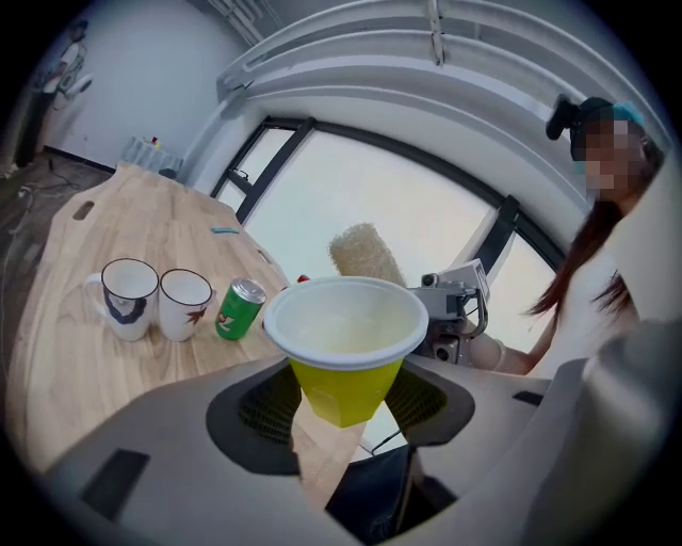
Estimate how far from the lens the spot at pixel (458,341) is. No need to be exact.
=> 16 cm
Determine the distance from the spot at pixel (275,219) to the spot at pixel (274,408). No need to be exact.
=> 140 cm
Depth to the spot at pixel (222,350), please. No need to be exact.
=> 23 cm
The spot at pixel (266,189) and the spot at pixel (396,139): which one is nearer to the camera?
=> the spot at pixel (396,139)
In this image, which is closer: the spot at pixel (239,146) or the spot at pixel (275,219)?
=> the spot at pixel (275,219)
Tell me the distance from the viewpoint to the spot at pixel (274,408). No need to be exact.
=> 7 cm
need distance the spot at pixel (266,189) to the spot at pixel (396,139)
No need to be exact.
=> 116 cm
